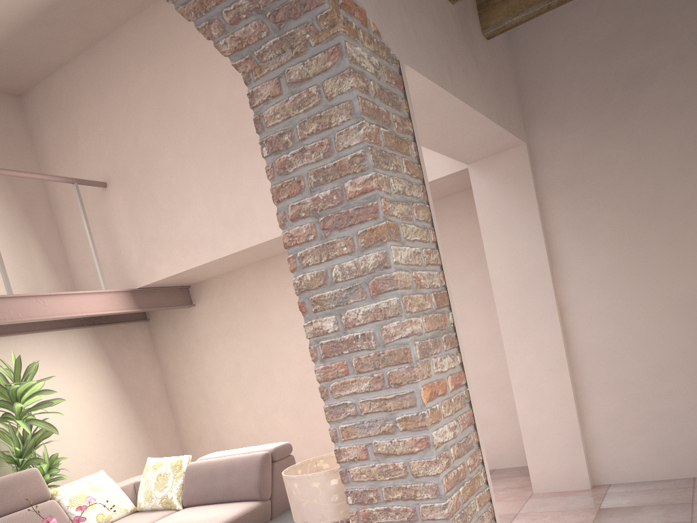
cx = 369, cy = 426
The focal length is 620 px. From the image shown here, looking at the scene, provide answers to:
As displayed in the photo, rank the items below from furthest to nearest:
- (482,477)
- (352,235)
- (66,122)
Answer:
1. (66,122)
2. (482,477)
3. (352,235)

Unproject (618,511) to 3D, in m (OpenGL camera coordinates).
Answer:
(1.45, -0.49, -3.59)

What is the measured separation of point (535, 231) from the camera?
3.89 meters

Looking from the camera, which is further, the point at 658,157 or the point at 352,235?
the point at 658,157

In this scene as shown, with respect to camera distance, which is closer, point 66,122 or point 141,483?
point 141,483

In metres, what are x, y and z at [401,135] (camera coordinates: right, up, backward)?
(0.11, 1.03, -2.18)

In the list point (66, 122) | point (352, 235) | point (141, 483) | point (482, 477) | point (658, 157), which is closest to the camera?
point (352, 235)

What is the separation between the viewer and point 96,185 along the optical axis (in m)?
5.49

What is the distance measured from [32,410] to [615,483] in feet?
14.0

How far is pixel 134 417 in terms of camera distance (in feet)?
20.9

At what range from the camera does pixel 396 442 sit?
211cm

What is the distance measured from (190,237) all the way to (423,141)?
2709 mm

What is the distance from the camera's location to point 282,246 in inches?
209

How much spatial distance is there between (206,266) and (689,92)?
380cm

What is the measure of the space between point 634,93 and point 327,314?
2.65 metres

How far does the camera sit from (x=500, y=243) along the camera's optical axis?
4000mm

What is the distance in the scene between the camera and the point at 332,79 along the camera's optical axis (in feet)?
6.31

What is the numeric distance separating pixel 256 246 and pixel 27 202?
8.07 feet

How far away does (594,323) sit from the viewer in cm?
392

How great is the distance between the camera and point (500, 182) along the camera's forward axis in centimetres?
391

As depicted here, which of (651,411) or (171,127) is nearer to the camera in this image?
(651,411)

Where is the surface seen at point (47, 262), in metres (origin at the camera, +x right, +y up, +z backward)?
(-3.06, 1.56, -5.87)

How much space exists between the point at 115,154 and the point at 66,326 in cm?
163
